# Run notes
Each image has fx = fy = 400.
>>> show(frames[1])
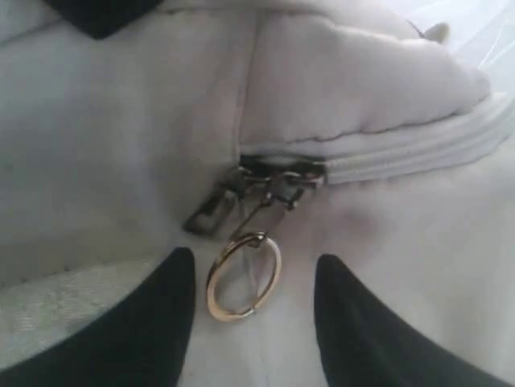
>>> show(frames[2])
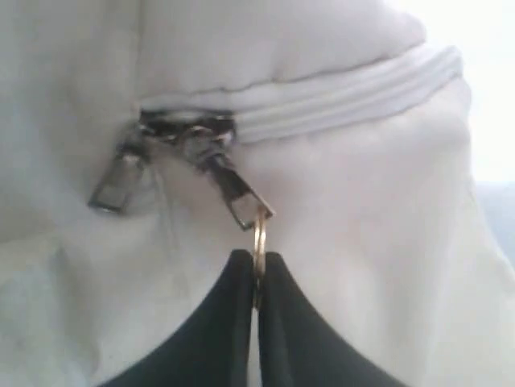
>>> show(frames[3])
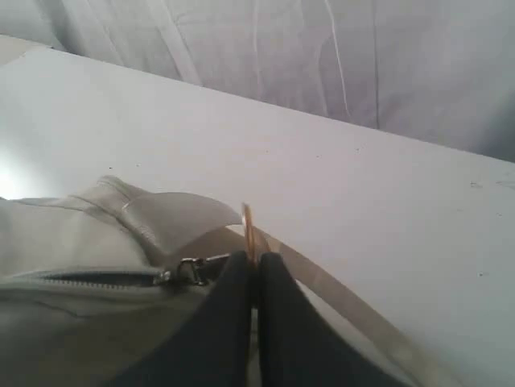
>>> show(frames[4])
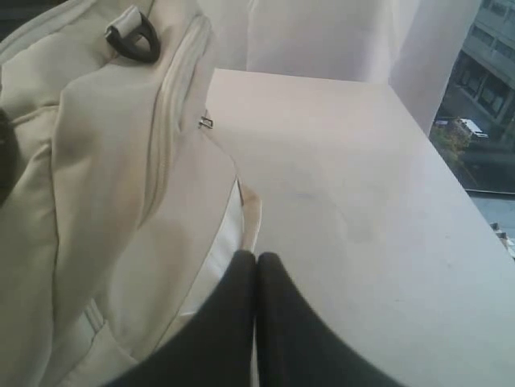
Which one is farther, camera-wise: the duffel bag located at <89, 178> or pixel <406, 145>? pixel <406, 145>
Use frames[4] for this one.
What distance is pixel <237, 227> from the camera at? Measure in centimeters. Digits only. 36.1
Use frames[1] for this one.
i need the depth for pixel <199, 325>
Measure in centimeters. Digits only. 12.0
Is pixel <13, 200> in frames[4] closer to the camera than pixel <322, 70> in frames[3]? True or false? true
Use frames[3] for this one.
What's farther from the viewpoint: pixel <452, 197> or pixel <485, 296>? pixel <452, 197>
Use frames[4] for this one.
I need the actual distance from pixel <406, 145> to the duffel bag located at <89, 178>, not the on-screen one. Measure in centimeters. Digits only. 47.8
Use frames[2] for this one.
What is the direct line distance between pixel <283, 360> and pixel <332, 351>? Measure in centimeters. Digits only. 0.9
